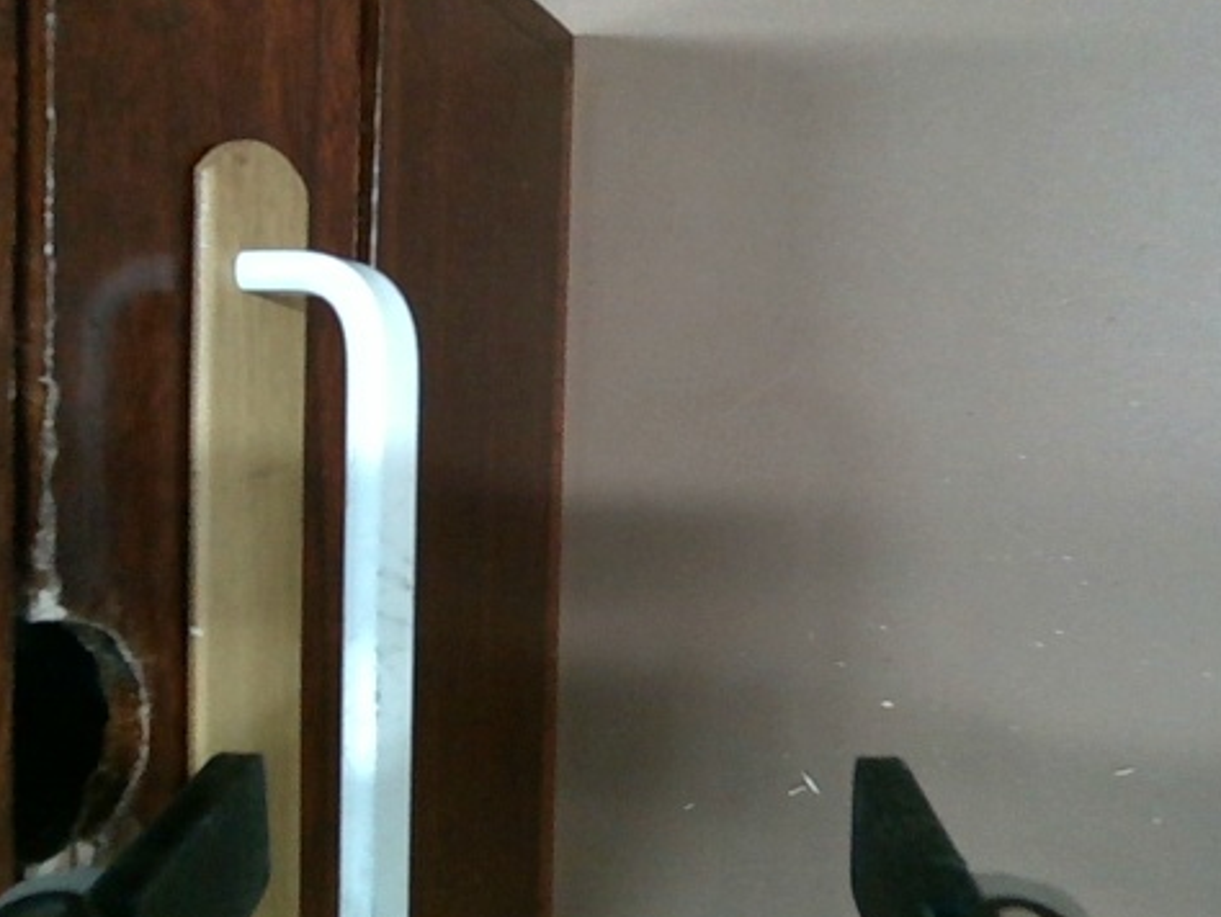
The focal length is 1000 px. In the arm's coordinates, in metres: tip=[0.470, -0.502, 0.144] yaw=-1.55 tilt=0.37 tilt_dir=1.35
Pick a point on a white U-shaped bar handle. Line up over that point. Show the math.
White U-shaped bar handle: pixel (374, 318)
Spot straight below the gripper: (766, 627)
Error right in the picture ≈ -0.031 m
Error up in the picture ≈ 0.083 m
Picture right, in the arm's axes = (cos(yaw), sin(yaw)) = (cos(-1.55), sin(-1.55)) = (0.021, -1.000)
Picture up, in the arm's axes = (-sin(yaw), cos(yaw)) = (1.000, 0.021)
Move = error right × picture right + error up × picture up = -0.031 × (0.021, -1.000) + 0.083 × (1.000, 0.021) = (0.082, 0.033) m
Goal = tip + move = (0.470, -0.502) + (0.082, 0.033) = (0.552, -0.469) m
Length of the move = √(0.082² + 0.033²) = 0.088 m
Already lined up (within 0.02 m)? 0.088 ≥ 0.02, so no
